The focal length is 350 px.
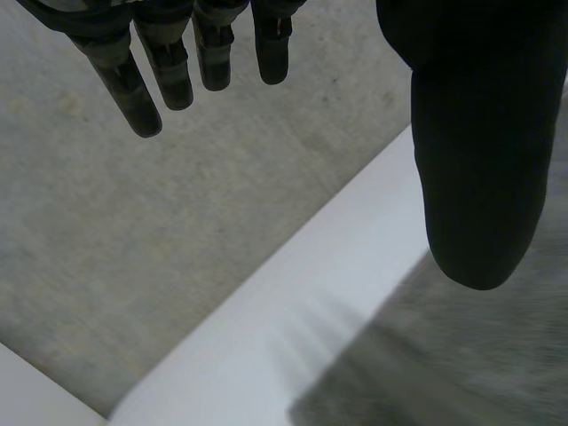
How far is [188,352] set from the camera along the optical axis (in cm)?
56.6

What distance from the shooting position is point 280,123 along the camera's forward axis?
636 millimetres

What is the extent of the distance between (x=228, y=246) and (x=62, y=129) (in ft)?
1.051

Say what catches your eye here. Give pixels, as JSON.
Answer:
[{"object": "towel", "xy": [461, 363]}]

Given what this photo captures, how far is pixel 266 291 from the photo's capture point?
555 mm

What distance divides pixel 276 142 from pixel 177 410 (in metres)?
0.449

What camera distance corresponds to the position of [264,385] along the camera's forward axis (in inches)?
15.16

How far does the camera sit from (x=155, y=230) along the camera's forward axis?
1.928 ft

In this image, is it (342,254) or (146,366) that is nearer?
(342,254)

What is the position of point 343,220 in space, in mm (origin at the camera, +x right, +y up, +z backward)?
(96, -7, -569)

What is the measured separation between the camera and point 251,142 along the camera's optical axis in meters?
0.622

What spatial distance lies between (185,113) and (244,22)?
189 mm

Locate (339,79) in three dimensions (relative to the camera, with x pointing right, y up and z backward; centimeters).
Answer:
(10.4, 26.0, -66.1)

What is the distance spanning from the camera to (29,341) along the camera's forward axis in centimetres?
54.7

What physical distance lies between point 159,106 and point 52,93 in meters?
0.152

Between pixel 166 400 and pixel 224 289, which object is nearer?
pixel 166 400

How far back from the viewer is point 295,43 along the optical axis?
627 mm
